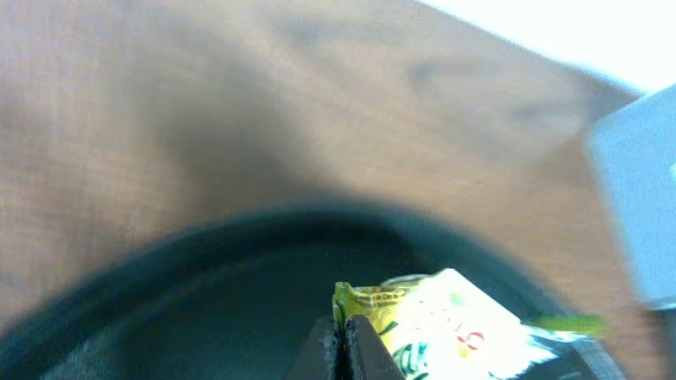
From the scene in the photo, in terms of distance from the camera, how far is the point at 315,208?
0.210m

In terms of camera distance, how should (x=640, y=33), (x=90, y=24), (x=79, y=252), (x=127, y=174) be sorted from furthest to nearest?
(x=640, y=33), (x=90, y=24), (x=127, y=174), (x=79, y=252)

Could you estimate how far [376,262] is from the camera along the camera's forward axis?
0.689 feet

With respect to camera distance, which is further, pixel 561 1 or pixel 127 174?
pixel 561 1

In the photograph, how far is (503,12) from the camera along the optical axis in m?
0.354

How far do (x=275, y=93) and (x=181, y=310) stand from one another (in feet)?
0.438

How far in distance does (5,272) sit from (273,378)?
110 mm

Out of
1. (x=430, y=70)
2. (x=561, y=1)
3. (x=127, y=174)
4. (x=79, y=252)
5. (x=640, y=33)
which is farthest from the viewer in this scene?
(x=640, y=33)

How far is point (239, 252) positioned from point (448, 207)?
0.471 feet

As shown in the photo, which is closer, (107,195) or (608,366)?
(107,195)

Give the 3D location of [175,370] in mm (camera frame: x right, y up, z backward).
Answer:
(-63, -70, -152)

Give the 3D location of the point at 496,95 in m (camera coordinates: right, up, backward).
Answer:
(0.137, 0.082, -0.339)

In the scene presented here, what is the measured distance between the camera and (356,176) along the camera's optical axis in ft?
0.775

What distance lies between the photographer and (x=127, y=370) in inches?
5.71

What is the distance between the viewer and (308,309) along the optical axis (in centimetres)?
18.4

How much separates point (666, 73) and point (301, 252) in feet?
1.497

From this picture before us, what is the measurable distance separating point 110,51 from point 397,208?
17.7 cm

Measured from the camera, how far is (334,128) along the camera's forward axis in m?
0.245

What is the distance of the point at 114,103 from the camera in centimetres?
19.1

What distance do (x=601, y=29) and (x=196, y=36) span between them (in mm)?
364

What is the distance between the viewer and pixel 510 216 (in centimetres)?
28.3

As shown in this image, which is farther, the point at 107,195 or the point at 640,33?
the point at 640,33

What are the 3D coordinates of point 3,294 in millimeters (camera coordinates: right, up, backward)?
(-122, -38, -142)
